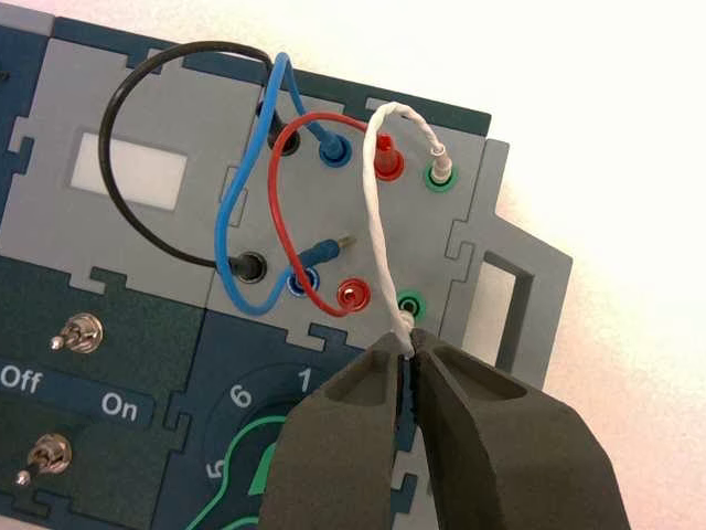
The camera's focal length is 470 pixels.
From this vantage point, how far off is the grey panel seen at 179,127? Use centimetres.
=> 20.8 cm
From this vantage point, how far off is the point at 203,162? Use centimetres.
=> 20.6 cm
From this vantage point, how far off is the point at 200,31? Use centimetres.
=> 29.5 cm
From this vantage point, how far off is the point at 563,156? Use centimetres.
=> 27.3 cm
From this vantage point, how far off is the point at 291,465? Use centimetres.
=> 7.1 cm
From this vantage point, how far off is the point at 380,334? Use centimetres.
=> 19.7 cm
